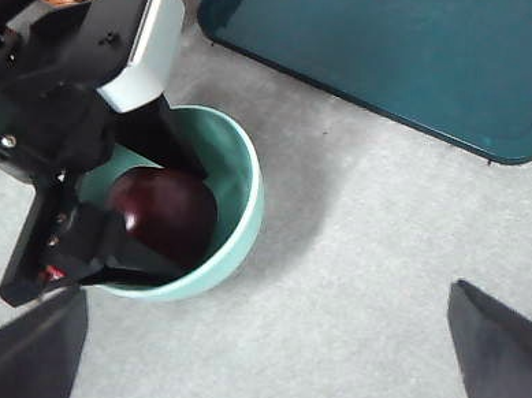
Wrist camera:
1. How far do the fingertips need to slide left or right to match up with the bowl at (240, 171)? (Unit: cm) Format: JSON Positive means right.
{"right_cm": -1.7}
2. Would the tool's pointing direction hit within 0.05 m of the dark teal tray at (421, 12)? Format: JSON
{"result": false}
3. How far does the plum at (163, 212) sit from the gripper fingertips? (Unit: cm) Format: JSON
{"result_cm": 20.9}
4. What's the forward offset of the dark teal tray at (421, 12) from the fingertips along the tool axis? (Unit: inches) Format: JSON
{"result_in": 13.1}
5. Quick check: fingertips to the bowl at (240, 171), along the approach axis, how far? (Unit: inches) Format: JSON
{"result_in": 9.3}
